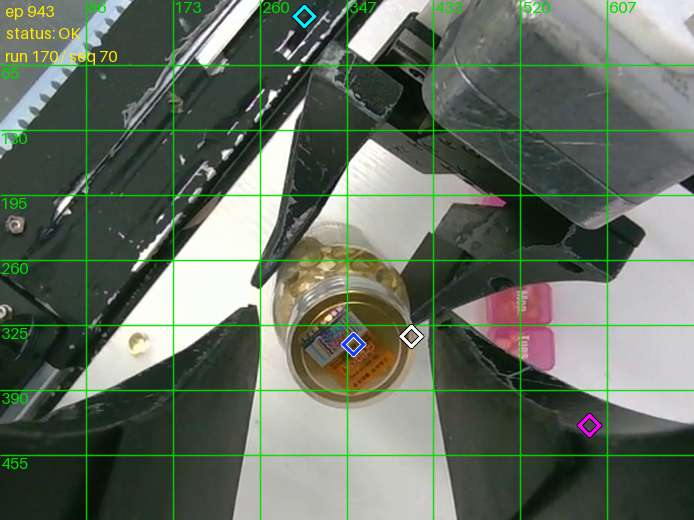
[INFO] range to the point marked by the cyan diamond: 341 millimetres.
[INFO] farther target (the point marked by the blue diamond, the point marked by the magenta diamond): The point marked by the blue diamond.
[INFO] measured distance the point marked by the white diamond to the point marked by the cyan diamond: 269 millimetres.
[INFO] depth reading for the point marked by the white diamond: 154 millimetres.
